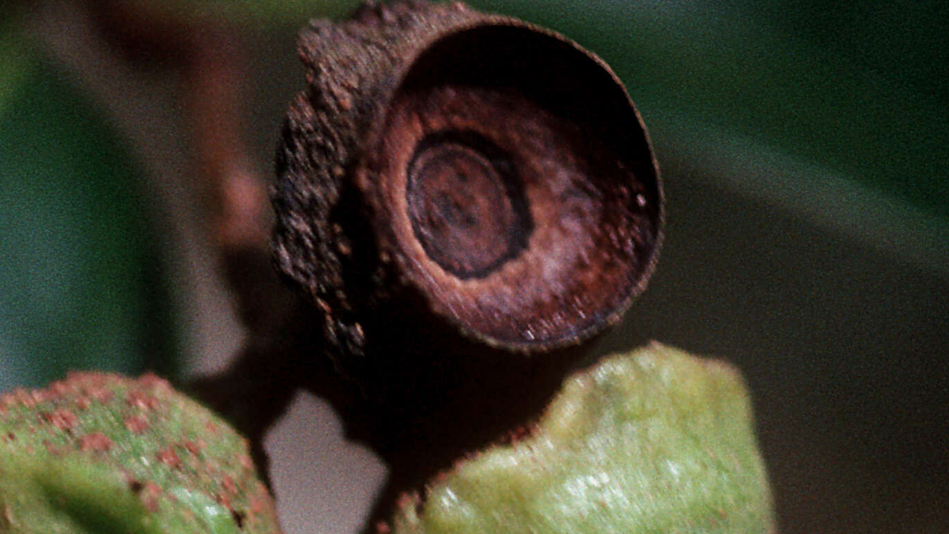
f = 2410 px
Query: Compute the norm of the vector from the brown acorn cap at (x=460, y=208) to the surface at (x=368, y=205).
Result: 0.006 m.
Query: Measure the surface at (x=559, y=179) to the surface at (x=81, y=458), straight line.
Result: 0.020 m.
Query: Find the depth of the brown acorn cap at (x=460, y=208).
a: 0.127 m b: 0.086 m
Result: b
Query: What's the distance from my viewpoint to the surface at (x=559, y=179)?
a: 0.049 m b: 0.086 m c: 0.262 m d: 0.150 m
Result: b
